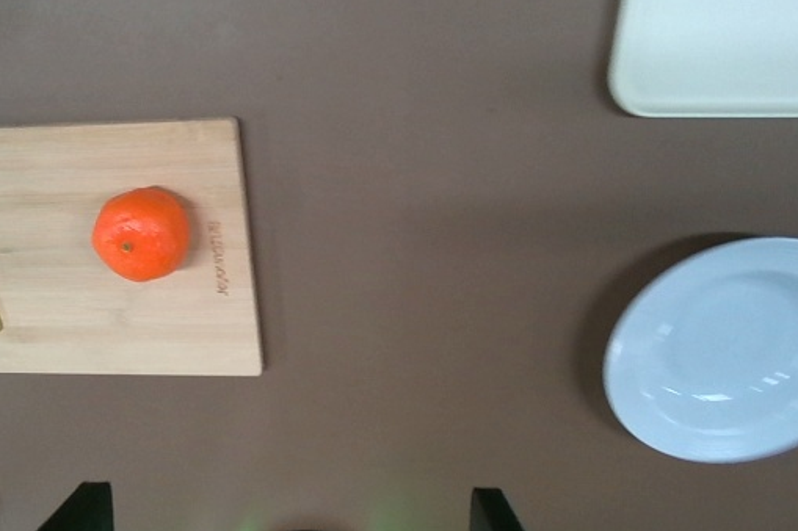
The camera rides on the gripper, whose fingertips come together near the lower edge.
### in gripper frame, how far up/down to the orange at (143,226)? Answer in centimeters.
up: 8.6cm

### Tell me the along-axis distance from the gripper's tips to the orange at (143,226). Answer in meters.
0.310m

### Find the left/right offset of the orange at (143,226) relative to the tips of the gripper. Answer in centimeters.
left: 13.4cm

